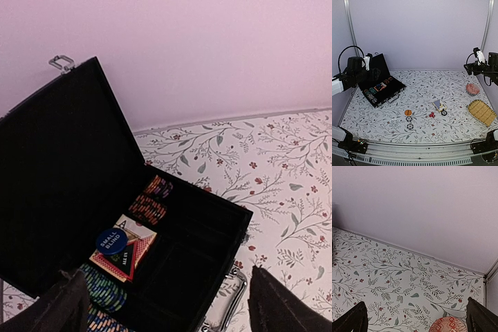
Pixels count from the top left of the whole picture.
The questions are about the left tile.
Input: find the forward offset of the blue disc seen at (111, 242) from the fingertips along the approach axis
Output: Roughly 0.180 m.
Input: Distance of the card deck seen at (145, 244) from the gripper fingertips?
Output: 0.253 m.
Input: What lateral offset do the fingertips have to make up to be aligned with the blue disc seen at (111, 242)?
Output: Best guess: 0.083 m to the left.
